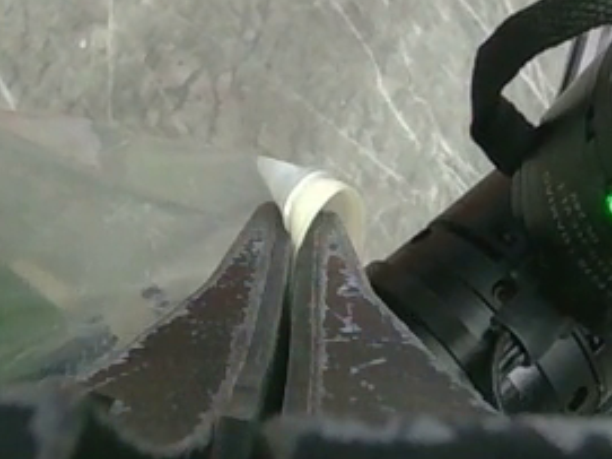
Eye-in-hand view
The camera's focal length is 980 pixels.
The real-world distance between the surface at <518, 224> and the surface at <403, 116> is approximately 36.2 cm.
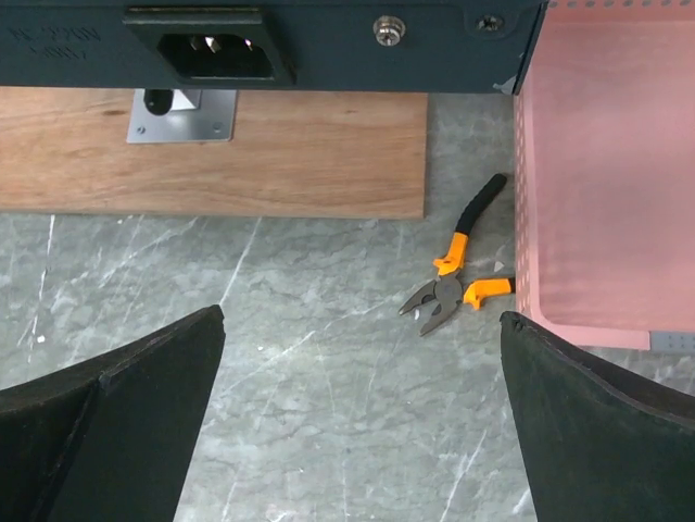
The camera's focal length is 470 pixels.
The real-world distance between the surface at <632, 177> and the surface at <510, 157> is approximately 9.5 cm.
